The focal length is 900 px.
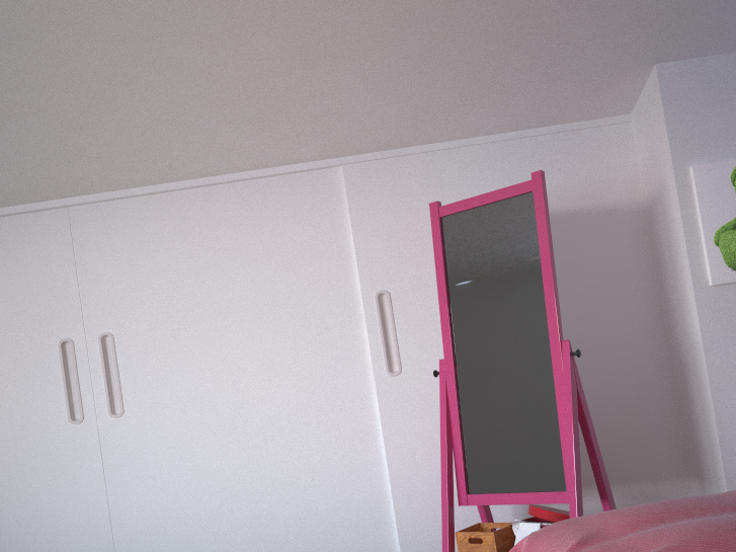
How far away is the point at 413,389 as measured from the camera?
358cm

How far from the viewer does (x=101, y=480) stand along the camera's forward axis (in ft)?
11.7

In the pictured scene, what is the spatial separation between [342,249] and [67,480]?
1.45m

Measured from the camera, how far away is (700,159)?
3.31 meters

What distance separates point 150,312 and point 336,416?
87cm

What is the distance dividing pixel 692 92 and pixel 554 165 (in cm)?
60

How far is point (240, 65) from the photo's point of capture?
2.96 metres

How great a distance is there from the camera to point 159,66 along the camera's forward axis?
2.90 m

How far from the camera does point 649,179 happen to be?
357cm

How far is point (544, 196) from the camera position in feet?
10.2

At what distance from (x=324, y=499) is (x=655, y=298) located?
1563mm

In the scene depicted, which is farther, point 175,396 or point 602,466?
point 175,396

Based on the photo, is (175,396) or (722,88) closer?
(722,88)

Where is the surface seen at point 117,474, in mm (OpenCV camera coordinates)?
(-1005, 797, 3559)

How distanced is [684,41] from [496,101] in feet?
2.26

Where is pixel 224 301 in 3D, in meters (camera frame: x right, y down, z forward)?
(-0.58, 0.10, 3.64)

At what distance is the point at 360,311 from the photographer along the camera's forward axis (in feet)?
11.9

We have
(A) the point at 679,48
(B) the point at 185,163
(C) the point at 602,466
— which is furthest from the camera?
(B) the point at 185,163

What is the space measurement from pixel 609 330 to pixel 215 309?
1598mm

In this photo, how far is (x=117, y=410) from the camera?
3.60 metres

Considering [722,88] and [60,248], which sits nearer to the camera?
[722,88]

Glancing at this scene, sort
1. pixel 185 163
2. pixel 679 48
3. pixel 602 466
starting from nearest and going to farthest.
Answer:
pixel 602 466 → pixel 679 48 → pixel 185 163

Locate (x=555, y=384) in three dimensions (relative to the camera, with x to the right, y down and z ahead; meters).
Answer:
(0.63, 0.37, 3.02)
